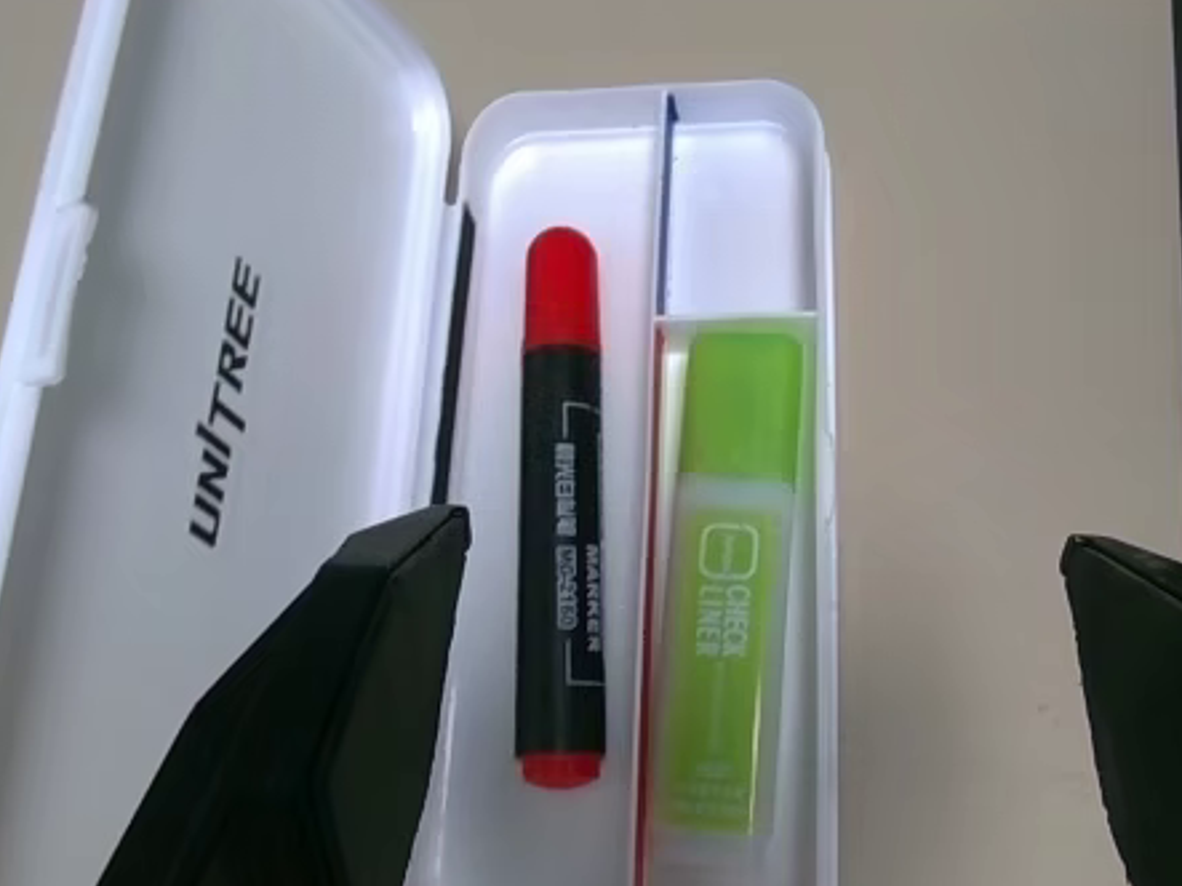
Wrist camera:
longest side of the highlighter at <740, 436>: 110 mm.
